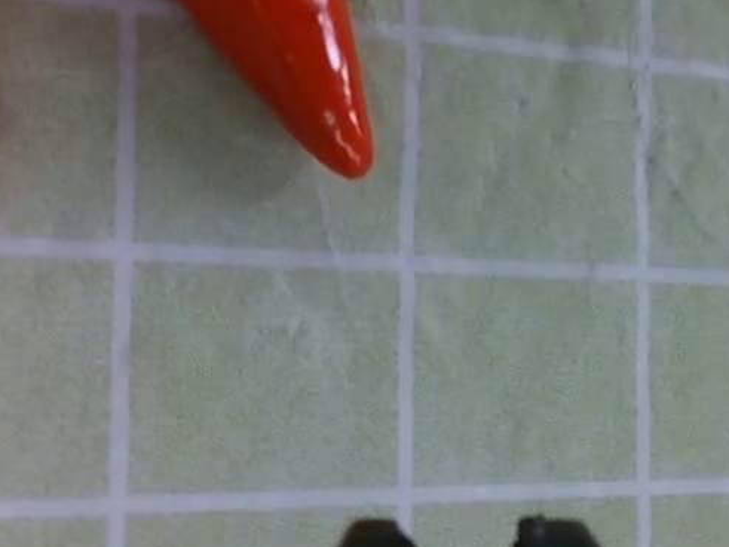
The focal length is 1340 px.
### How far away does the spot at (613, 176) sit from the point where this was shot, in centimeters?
24.5 centimeters

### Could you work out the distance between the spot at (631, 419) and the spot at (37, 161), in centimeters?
11.4 centimeters

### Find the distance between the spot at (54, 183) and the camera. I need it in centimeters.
21.0 centimeters

